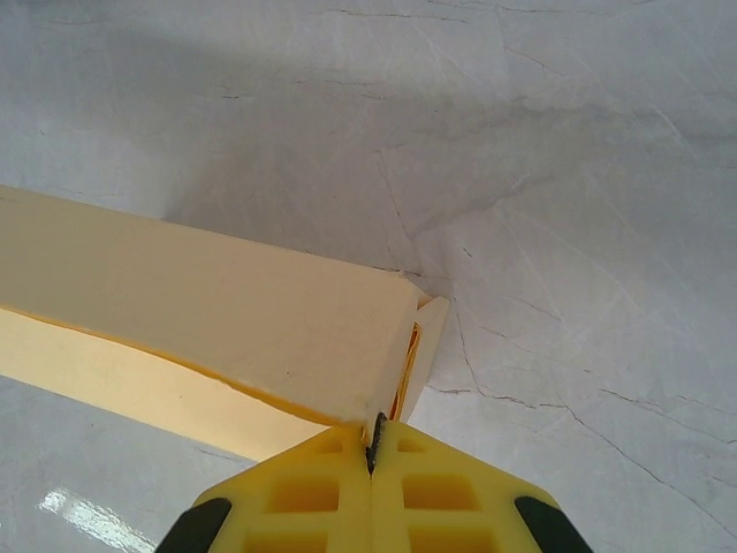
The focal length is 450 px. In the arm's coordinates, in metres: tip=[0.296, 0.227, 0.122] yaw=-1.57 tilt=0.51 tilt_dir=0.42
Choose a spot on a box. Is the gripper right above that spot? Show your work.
Box: pixel (219, 311)
Spot straight below the gripper: (423, 360)
Error right in the image: about -0.038 m
Error up in the image: about 0.027 m
Image right, in the arm's axes = (cos(yaw), sin(yaw)) = (cos(-1.57), sin(-1.57)) = (0.001, -1.000)
Image up, in the arm's axes = (-sin(yaw), cos(yaw)) = (1.000, 0.001)
Move = error right * image right + error up * image up = -0.038 * (0.001, -1.000) + 0.027 * (1.000, 0.001) = (0.027, 0.038) m
Target = tip + move = (0.296, 0.227) + (0.027, 0.038) = (0.323, 0.265) m
Distance to move = sqrt(0.027^2 + 0.038^2) = 0.047 m
Lined up (within 0.02 m)? 0.047 >= 0.02, so no
